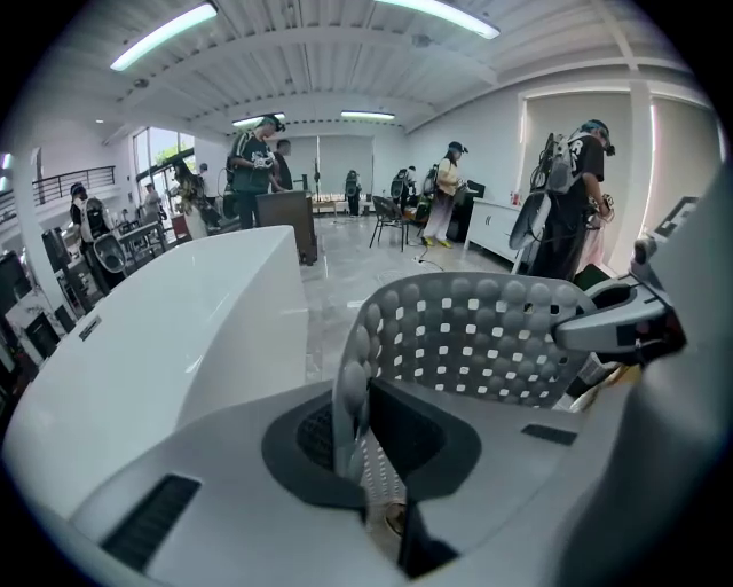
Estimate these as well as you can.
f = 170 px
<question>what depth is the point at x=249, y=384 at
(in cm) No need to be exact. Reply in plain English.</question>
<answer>The distance between the lens and the point at x=249, y=384 is 27 centimetres.</answer>
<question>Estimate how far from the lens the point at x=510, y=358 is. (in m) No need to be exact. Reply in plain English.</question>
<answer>In this image, the depth of the point at x=510, y=358 is roughly 0.14 metres.</answer>
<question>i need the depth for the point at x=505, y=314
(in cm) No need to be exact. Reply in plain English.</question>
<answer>The camera sees the point at x=505, y=314 at a depth of 14 centimetres.</answer>
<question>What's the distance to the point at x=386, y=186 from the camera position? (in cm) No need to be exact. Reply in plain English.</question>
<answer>From the viewpoint of this photo, the point at x=386, y=186 is 451 centimetres away.</answer>
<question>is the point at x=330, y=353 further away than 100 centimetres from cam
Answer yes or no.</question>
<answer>no</answer>
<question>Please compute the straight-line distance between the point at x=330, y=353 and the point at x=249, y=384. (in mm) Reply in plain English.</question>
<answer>Straight-line distance, the point at x=330, y=353 to the point at x=249, y=384: 605 millimetres.</answer>
